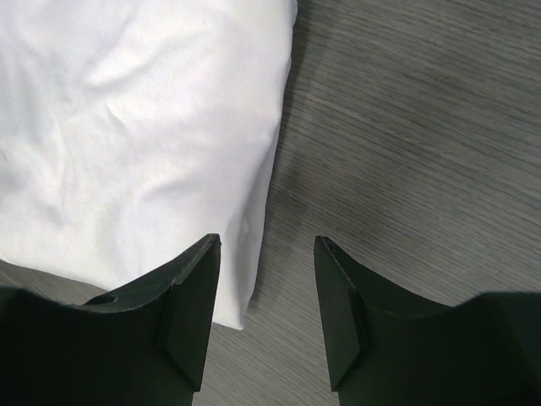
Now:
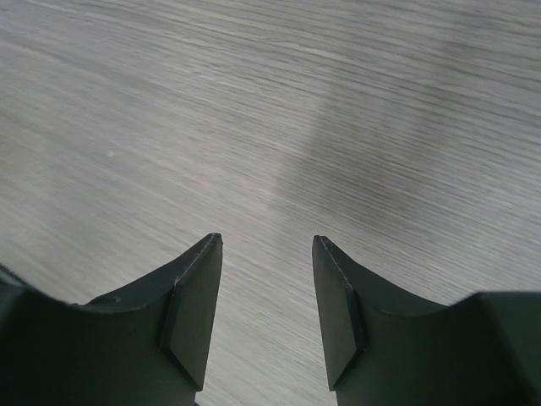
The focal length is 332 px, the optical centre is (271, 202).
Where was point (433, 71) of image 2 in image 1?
[438, 140]
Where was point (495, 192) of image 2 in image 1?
[484, 259]
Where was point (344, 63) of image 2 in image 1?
[355, 120]
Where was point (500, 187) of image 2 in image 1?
[489, 255]
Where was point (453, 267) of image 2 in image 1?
hidden
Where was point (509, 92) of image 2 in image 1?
[505, 170]
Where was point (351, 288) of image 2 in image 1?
on the gripper
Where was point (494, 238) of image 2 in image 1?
hidden
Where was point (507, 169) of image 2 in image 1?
[497, 240]
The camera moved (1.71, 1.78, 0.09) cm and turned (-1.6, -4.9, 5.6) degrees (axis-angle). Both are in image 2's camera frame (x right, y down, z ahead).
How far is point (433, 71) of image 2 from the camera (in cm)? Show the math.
In image 1: (438, 140)
Lens distortion: small
Without the rotation = (438, 140) rotated by (1.6, 4.9, -5.6) degrees = (469, 109)
Parallax in y = 109 - 71 = 38 px
Pixels from centre = 109 - 202 = -93 px
Depth = (focal length * move down - pixels from centre * move ahead) / parallax = (332 * 1.78 - (-93) * 0.09) / 38 = (590.96 - (-8.37)) / 38 = 599.33 / 38 = 15.8 cm
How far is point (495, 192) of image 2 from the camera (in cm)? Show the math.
In image 1: (484, 259)
Lens distortion: small
Without the rotation = (484, 259) rotated by (1.6, 4.9, -5.6) degrees = (530, 229)
Parallax in y = 229 - 192 = 37 px
Pixels from centre = 229 - 202 = 27 px
Depth = (focal length * move down - pixels from centre * move ahead) / parallax = (332 * 1.78 - 27 * 0.09) / 37 = (590.96 - 2.43) / 37 = 588.53 / 37 = 15.9 cm
